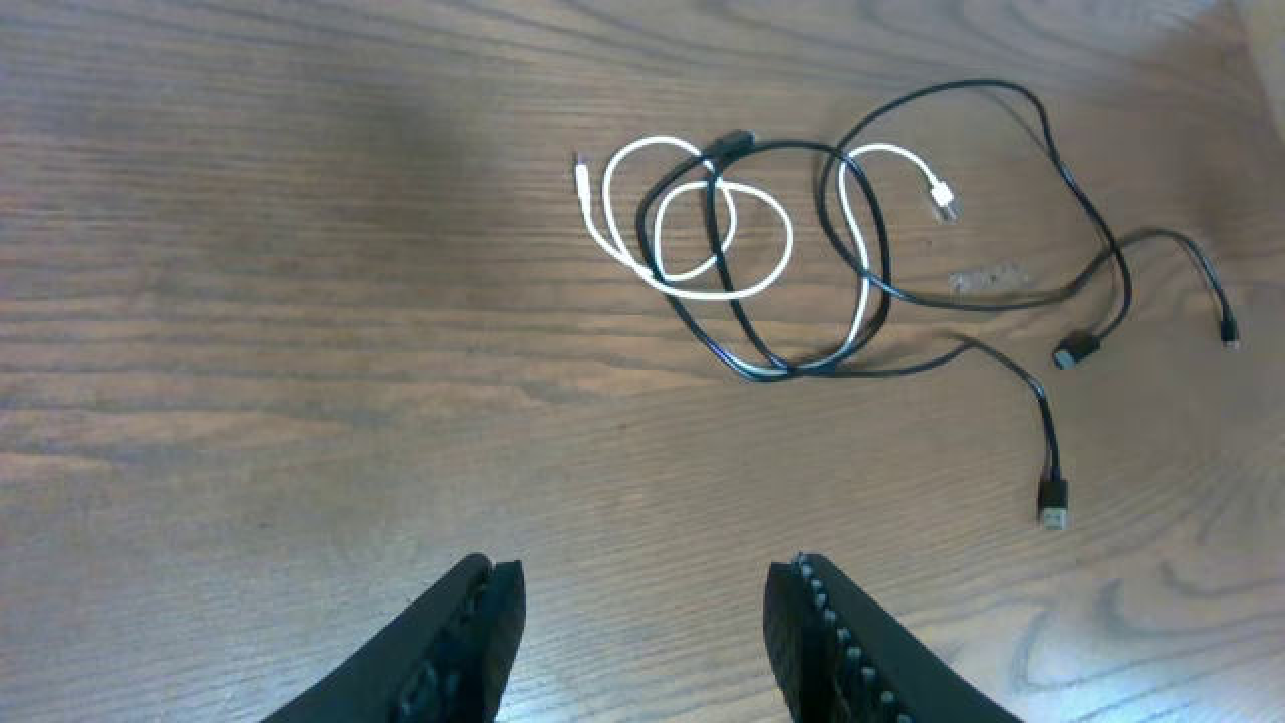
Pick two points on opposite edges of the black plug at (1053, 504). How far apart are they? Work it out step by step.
True span ≈ 3.8 cm
Opposite edges: (1053, 472), (1053, 529)
Span in the image = 529 − 472 = 57 px
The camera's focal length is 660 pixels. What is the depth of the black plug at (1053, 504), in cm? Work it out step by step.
Depth = focal length × true span ÷ span in the image = 660 × 3.8 ÷ 57 = 44.0 cm
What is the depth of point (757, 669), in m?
0.340
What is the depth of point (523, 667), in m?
0.296
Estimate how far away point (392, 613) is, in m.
0.281
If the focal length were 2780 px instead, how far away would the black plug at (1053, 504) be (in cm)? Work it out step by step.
Depth = focal length × true span ÷ span in the image = 2780 × 3.8 ÷ 57 = 185.3 cm
